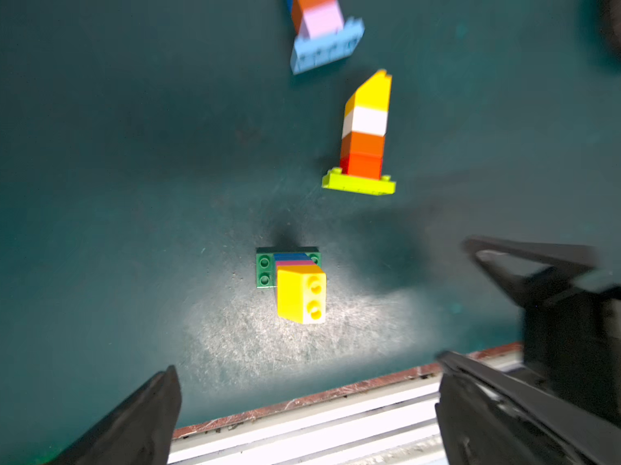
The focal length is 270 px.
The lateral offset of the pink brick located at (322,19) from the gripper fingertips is 0.011 m to the right.
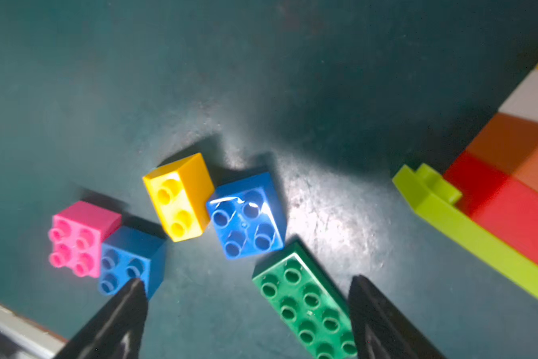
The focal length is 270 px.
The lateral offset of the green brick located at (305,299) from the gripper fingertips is 0.035 m to the right.
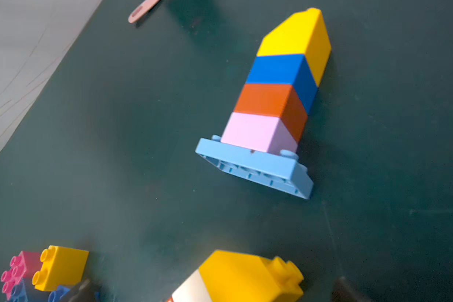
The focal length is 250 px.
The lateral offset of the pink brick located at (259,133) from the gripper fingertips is 0.029 m to the right.
